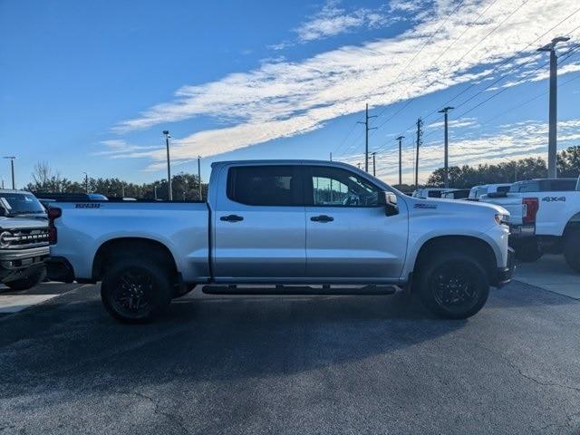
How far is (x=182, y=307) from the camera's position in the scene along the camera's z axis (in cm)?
720

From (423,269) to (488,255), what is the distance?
90 cm

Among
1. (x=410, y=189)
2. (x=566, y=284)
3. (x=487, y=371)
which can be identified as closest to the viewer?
(x=487, y=371)

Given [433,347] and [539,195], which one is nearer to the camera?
[433,347]

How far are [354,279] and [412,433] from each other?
291 cm

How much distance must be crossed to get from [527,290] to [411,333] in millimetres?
3695

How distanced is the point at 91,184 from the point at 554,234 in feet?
239

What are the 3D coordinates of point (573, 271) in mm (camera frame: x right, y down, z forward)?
(6132, 1167, 10203)

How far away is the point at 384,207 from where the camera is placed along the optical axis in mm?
6082

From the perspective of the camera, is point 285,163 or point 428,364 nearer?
point 428,364

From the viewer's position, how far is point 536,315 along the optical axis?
6.52 m

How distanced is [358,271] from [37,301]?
17.7ft

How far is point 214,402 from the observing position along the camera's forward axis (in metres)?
3.89

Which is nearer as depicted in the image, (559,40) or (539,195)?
(539,195)

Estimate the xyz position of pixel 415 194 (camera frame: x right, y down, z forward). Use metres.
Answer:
(7.60, -1.40, 28.52)

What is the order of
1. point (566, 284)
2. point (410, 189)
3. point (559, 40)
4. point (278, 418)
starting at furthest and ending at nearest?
point (410, 189) → point (559, 40) → point (566, 284) → point (278, 418)

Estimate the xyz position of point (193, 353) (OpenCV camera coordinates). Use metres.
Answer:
(-1.04, 1.47, 5.08)

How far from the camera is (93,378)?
4449 mm

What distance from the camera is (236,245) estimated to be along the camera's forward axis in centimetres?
609

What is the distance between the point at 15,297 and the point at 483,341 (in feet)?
24.5

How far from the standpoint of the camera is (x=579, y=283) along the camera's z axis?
8.80m

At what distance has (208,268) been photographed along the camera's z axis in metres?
6.16

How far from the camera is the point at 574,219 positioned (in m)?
9.76
